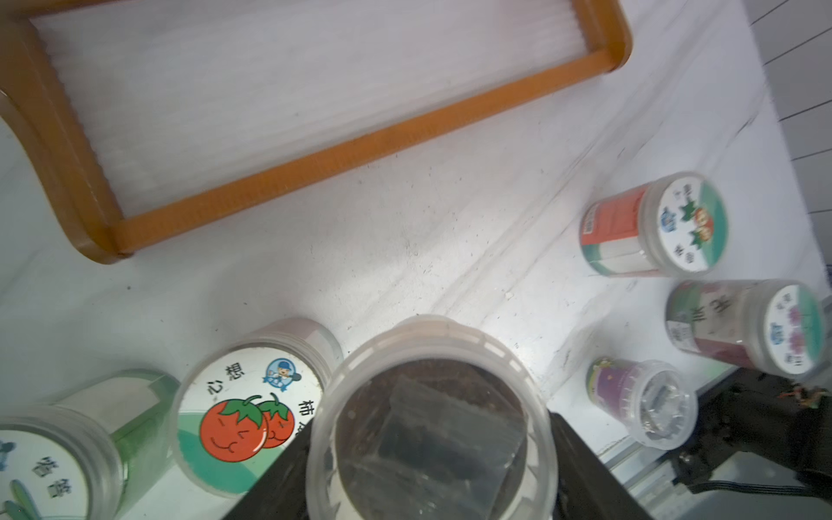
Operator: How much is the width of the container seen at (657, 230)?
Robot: 75 millimetres
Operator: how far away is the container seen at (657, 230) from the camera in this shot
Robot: 223 millimetres
